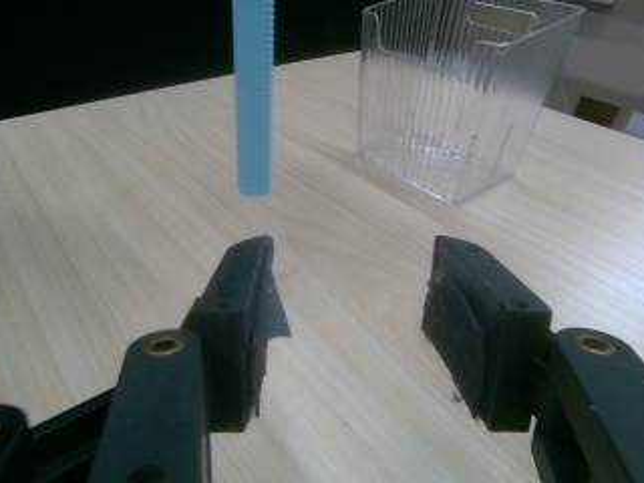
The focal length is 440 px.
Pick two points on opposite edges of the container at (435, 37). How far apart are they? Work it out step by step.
Actual span ≈ 12.3 cm
Opposite edges: (360, 97), (543, 103)
Span in the image = sqrt((543 - 360)^2 + (103 - 97)^2) = 183 px
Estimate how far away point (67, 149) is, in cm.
33.6
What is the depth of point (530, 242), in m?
0.27
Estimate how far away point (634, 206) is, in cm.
30.9
